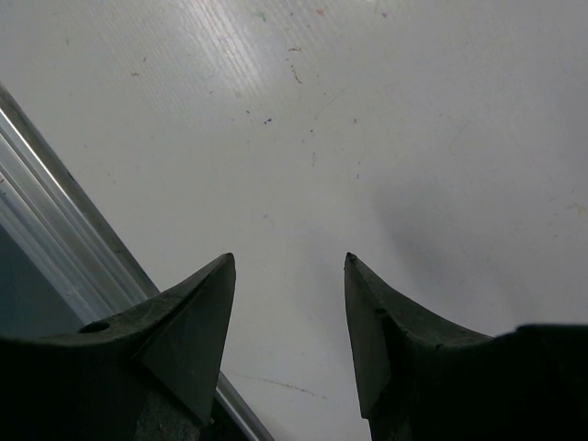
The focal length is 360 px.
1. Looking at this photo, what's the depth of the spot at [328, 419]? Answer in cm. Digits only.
36.0
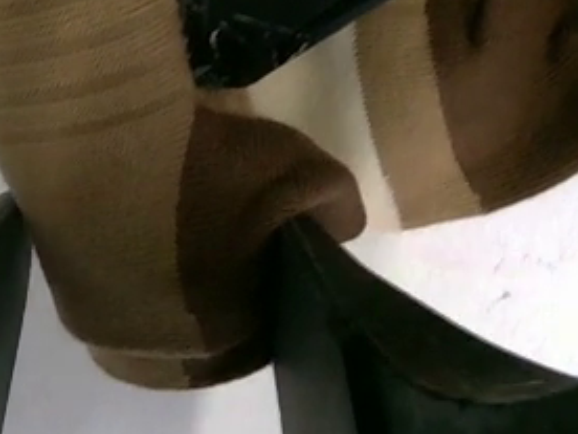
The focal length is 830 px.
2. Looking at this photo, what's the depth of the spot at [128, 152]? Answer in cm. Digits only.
12.6
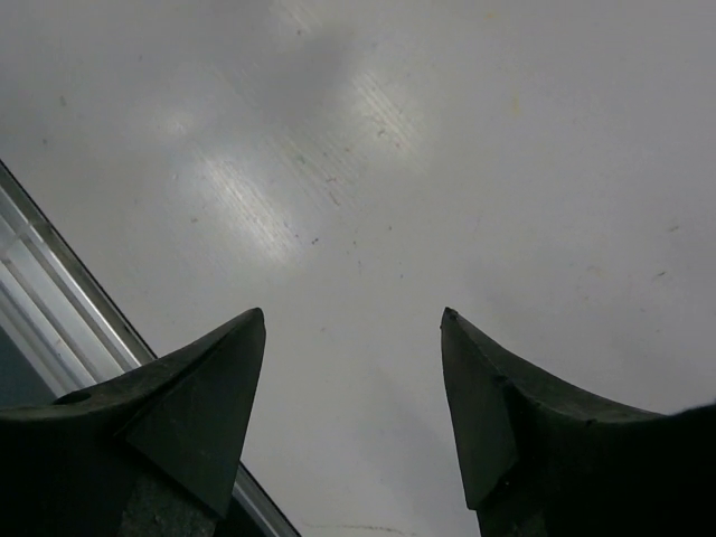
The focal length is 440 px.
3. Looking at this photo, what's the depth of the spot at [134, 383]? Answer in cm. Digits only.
8.6
